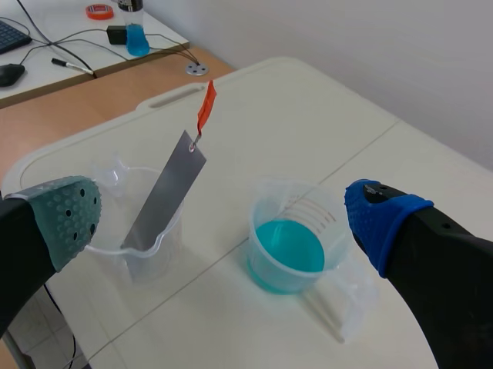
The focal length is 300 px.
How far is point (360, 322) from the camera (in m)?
0.279
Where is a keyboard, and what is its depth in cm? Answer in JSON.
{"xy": [12, 38], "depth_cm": 87.1}
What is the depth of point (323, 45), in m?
0.705
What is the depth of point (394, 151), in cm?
46.3
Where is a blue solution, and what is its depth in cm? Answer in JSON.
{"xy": [137, 45], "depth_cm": 91.0}
